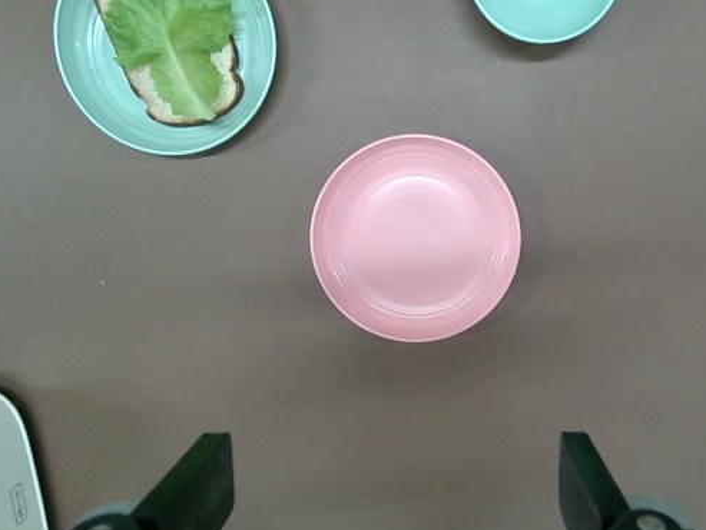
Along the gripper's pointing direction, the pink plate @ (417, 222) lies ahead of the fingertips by thirty-eight centimetres.
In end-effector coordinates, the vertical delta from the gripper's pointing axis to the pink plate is four centimetres up.
